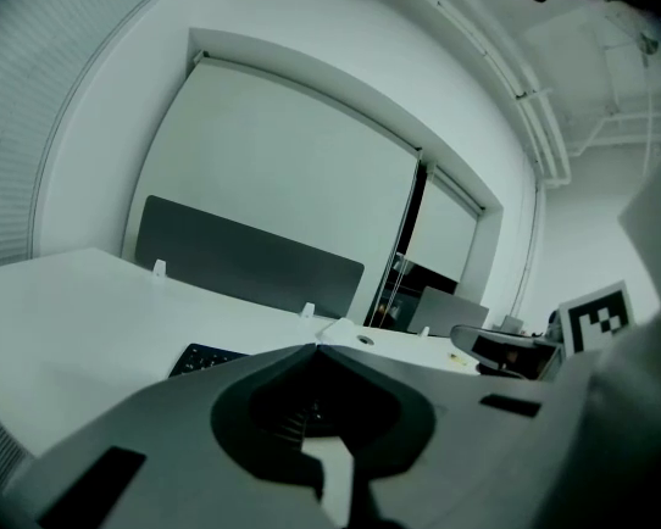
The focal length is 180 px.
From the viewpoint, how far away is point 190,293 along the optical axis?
18.72 inches

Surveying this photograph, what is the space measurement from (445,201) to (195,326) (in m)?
1.478

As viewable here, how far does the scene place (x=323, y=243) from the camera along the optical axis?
838mm

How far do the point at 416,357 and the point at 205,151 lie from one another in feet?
3.816

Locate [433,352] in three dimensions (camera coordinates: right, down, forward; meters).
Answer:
(0.442, 0.379, 0.704)

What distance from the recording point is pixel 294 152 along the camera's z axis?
2.343 feet

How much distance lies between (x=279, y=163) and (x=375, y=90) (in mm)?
566

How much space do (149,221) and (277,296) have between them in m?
0.508

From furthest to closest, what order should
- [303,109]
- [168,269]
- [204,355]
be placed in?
[303,109] → [168,269] → [204,355]

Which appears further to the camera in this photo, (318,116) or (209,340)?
(318,116)

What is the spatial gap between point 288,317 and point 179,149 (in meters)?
0.824

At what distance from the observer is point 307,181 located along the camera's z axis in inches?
29.88

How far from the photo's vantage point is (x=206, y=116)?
54.9cm

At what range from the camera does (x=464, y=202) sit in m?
1.216

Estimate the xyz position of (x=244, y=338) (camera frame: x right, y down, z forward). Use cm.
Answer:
(-20.3, 18.0, 40.0)

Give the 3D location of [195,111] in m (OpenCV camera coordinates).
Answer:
(-0.576, -0.666, 0.525)

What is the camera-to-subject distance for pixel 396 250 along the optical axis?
3.552 ft

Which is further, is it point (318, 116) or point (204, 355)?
point (318, 116)

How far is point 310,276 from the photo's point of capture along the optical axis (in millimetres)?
634

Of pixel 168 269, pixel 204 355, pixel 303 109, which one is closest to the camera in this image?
pixel 204 355

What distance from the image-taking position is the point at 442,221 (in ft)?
3.784

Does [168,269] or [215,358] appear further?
[168,269]

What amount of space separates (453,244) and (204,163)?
5.218 feet
